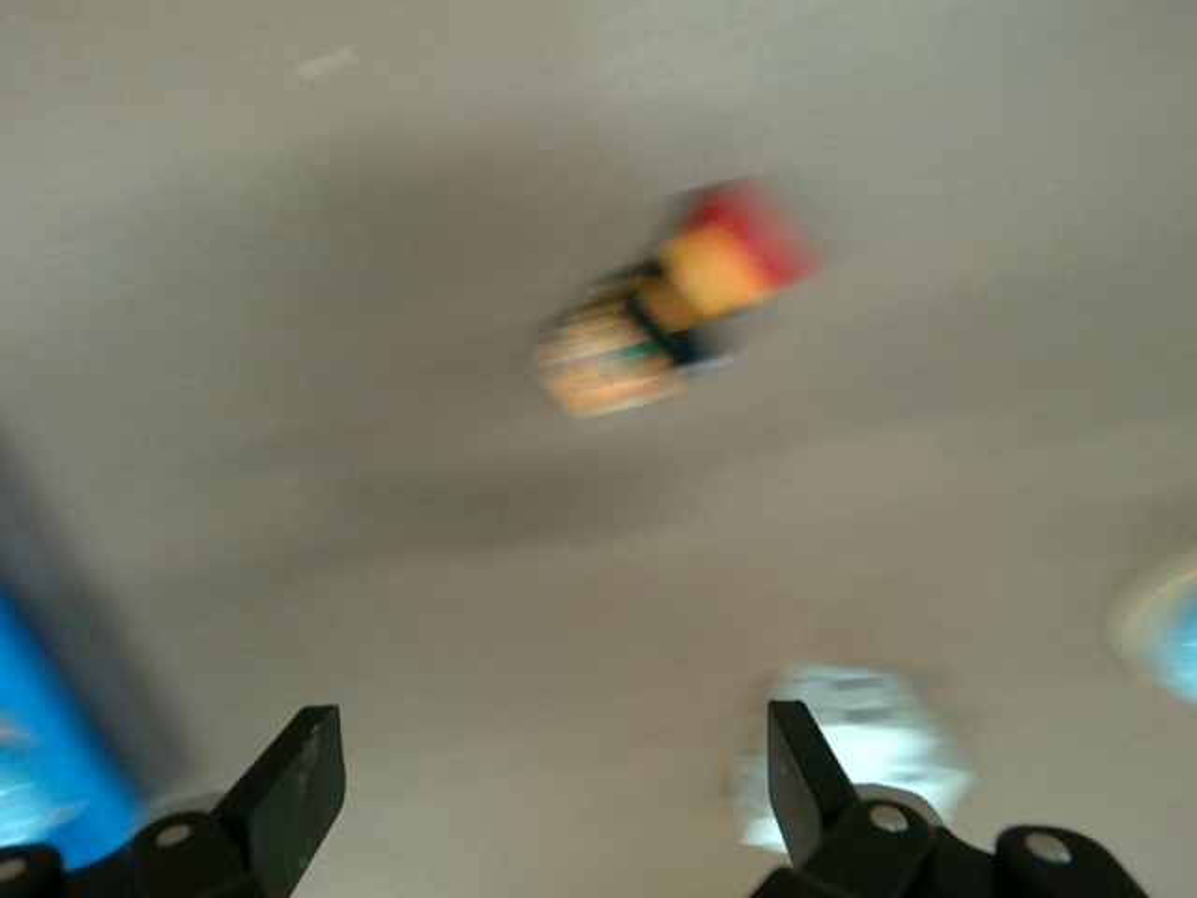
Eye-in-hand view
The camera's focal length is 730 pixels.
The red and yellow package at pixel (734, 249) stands three centimetres high.
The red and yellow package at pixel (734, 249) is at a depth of twenty-one centimetres.
